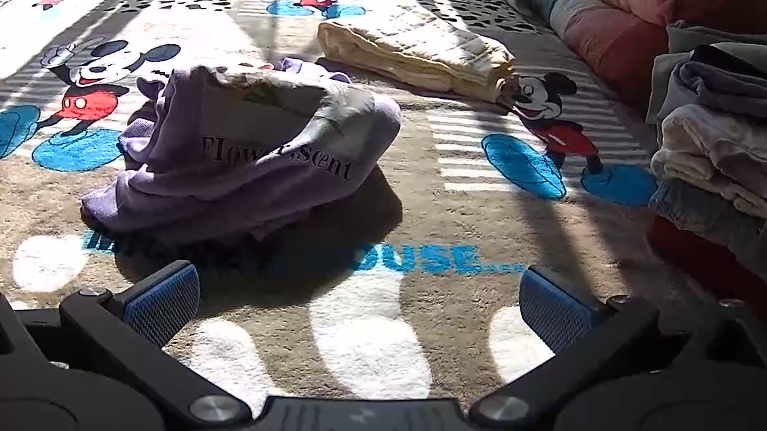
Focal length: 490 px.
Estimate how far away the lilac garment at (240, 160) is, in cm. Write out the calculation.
Physical size: about 13.6 cm
Endpoints: (237, 233), (245, 69)
Size in pixels = sqrt((245 - 237)^2 + (233 - 69)^2) = 164 px
Distance = focal length * physical size / size in pixels = 490 * 13.6 / 164 = 40.6 cm
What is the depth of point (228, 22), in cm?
80.6
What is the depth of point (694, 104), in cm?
39.7
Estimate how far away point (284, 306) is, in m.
0.343
